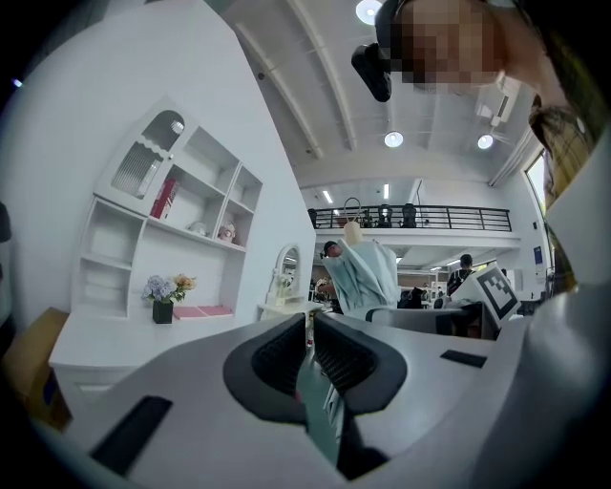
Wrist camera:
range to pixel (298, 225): 2.3 meters
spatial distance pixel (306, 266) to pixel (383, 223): 3.1 meters
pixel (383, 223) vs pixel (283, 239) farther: pixel (383, 223)
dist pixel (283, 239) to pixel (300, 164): 5.2 meters
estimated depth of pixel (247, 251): 1.1 meters
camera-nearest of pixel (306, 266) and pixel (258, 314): pixel (258, 314)
